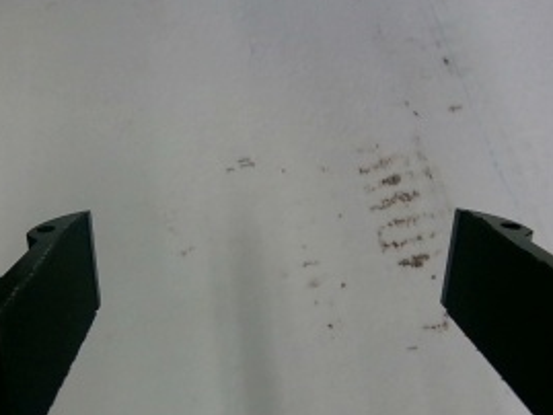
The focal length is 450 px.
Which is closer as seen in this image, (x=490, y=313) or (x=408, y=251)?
(x=490, y=313)

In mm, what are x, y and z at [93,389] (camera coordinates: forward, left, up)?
(212, 91, -90)

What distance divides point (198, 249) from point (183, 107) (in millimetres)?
86

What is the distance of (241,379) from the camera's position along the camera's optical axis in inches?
8.67

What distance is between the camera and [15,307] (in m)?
0.07

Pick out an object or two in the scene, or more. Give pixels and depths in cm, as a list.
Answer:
- smudges (401, 216): 25.2 cm

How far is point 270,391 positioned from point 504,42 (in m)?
0.25

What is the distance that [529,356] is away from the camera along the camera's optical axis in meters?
0.08

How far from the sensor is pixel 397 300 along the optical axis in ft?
0.78

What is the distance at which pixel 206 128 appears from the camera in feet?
0.84

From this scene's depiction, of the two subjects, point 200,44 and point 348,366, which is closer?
point 348,366

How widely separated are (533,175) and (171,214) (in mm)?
201

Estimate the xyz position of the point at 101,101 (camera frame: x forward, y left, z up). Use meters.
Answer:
(0.256, 0.104, 0.063)

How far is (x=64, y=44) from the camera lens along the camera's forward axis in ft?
0.87

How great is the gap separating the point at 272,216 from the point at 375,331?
0.258ft

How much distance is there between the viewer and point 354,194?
0.25 metres

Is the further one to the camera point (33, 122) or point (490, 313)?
point (33, 122)

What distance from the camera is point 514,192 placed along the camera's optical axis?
26.1 centimetres
